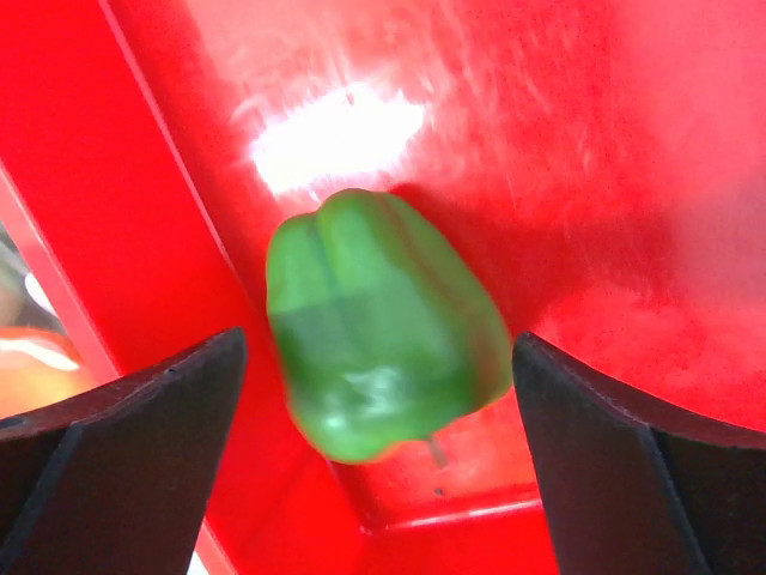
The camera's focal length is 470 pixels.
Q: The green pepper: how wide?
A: ~74 millimeters
